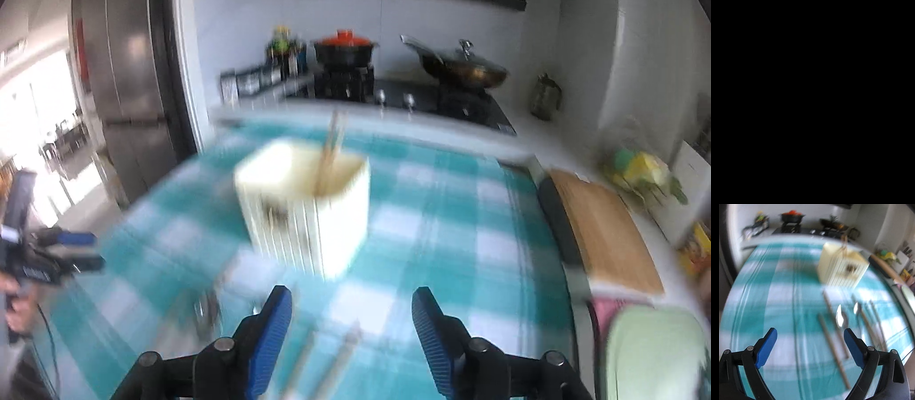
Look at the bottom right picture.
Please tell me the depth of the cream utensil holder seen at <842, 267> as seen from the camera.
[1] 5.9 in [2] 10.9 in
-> 2
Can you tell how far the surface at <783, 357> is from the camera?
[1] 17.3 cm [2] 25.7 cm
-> 1
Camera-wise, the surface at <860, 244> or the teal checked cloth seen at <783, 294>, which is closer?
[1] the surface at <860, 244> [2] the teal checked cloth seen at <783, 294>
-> 2
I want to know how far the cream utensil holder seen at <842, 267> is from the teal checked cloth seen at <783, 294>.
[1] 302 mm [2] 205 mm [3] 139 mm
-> 2
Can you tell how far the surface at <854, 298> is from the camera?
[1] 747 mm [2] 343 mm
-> 2
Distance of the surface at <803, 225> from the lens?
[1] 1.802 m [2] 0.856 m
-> 2
